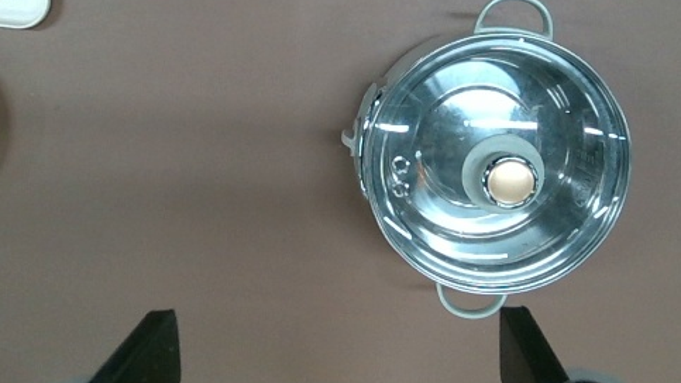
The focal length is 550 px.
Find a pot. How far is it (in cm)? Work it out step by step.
Pixel: (539, 131)
Endpoints: (381, 228), (608, 89)
Apparent size = √((608 - 381)² + (228 - 89)²) = 266 px
Actual size ≈ 24.4 cm
Depth = focal length × actual size / apparent size = 550 × 24.4 / 266 = 50.5 cm
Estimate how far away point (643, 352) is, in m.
0.65
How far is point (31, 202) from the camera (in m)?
0.64
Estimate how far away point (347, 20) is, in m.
0.60
